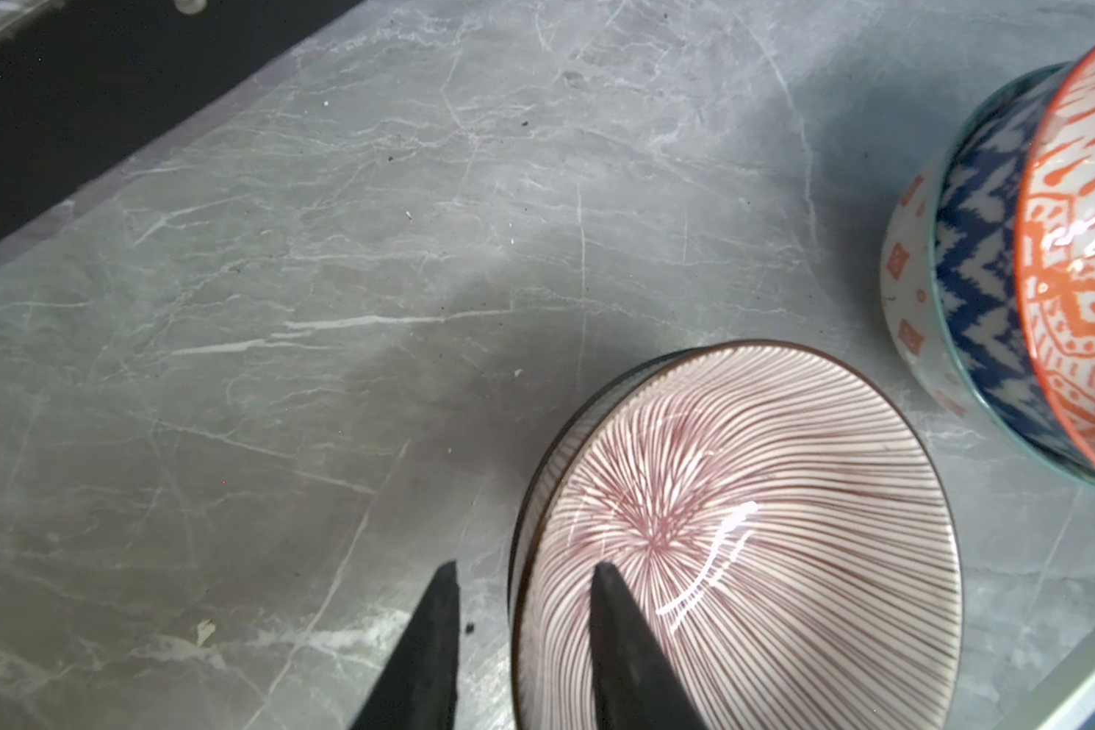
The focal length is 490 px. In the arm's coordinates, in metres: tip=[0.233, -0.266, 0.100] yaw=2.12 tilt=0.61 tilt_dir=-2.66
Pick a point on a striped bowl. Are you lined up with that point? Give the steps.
Striped bowl: pixel (738, 473)
Going straight down, the gripper lands at: (511, 495)
Gap right in the picture: about 0.072 m
Gap up in the picture: about 0.011 m
Picture right, in the arm's axes = (cos(yaw), sin(yaw)) = (cos(2.12), sin(2.12)) = (-0.522, 0.853)
Picture up, in the arm's axes = (-sin(yaw), cos(yaw)) = (-0.853, -0.522)
Move = gap right * picture right + gap up * picture up = 0.072 * (-0.522, 0.853) + 0.011 * (-0.853, -0.522) = (-0.047, 0.056) m
Target = tip + move = (0.233, -0.266) + (-0.047, 0.056) = (0.186, -0.210) m
Distance to move = sqrt((-0.047)^2 + 0.056^2) = 0.073 m
Lined up (within 0.02 m)? 0.073 >= 0.02, so no
